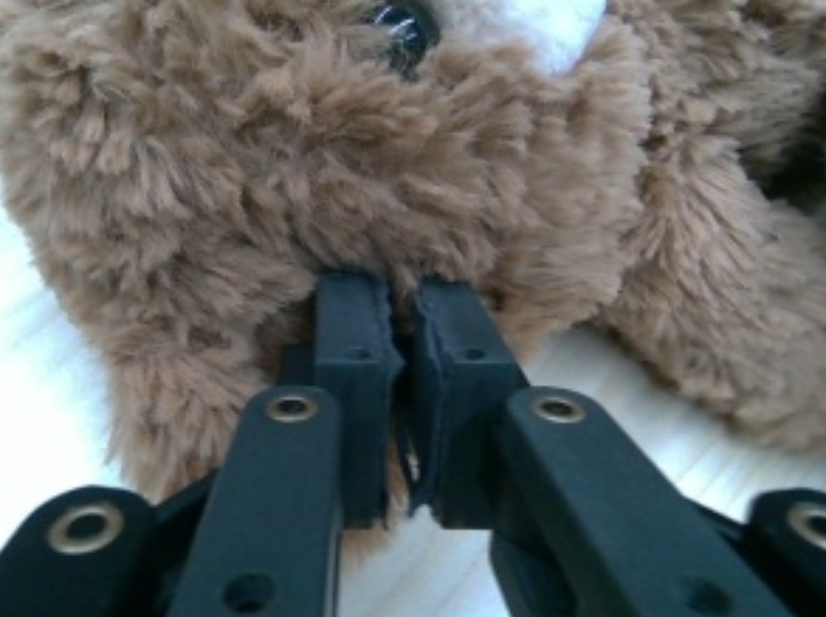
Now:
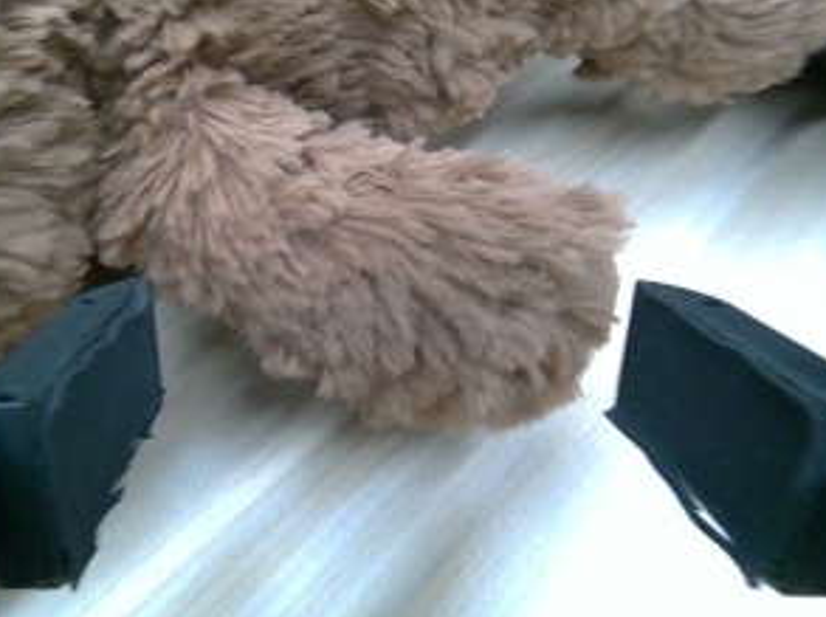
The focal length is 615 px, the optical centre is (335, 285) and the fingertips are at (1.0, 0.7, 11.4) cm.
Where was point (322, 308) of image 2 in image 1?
[781, 350]
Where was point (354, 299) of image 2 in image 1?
[812, 347]
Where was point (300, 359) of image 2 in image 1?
[732, 385]
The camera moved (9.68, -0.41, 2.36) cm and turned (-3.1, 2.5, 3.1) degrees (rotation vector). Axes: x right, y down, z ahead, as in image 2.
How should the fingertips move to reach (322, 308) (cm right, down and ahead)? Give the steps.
Match in image 1: (781, 350)
Lens distortion: small
Without the rotation = (781, 350) rotated by (3.1, -2.5, -3.1) degrees = (742, 292)
Shift in x = 742 − 322 = 420 px
Pixels from centre = 742 − 335 = 407 px
Depth = (focal length × move right − pixels from centre × move ahead) / shift = (615 × 9.68 − 407 × 2.36) / 420 = (5953.2 − 960.52) / 420 = 4992.68 / 420 = 11.9 cm
Right of the camera = (x − centre x) × depth / focal length = (322 − 335) × 11.9 / 615 = -0.3 cm
Down from the camera = (y − centre y) × depth / focal length = (308 − 285) × 11.9 / 615 = 0.4 cm
From the fingertips = (right, down, depth) − fingertips = (-0.3, 0.4, 11.9) − (1.0, 0.7, 11.4) = (-1.3, -0.3, 0.5) cm
Between the fingers? maybe
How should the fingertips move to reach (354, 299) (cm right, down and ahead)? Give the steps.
Match in image 1: (812, 347)
Lens distortion: small
Without the rotation = (812, 347) rotated by (3.1, -2.5, -3.1) degrees = (771, 288)
Shift in x = 771 − 354 = 417 px
Pixels from centre = 771 − 335 = 436 px
Depth = (focal length × move right − pixels from centre × move ahead) / shift = (615 × 9.68 − 436 × 2.36) / 417 = (5953.2 − 1028.96) / 417 = 4924.24 / 417 = 11.8 cm
Right of the camera = (x − centre x) × depth / focal length = (354 − 335) × 11.8 / 615 = 0.4 cm
Down from the camera = (y − centre y) × depth / focal length = (299 − 285) × 11.8 / 615 = 0.3 cm
From the fingertips = (right, down, depth) − fingertips = (0.4, 0.3, 11.8) − (1.0, 0.7, 11.4) = (-0.6, -0.4, 0.4) cm
Between the fingers? maybe
